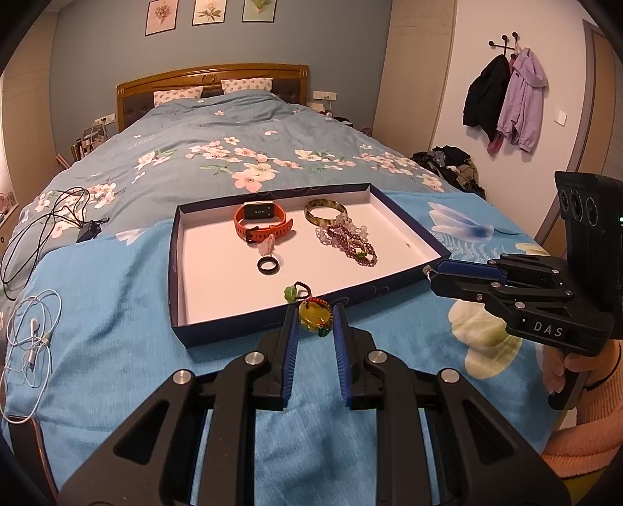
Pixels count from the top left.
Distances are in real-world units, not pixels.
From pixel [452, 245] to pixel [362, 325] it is 0.219 m.
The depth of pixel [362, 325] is 0.208 m.
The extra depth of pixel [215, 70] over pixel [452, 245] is 1.168 m.
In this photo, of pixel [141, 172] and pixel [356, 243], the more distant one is pixel [141, 172].
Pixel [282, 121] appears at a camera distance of 1.210 m.
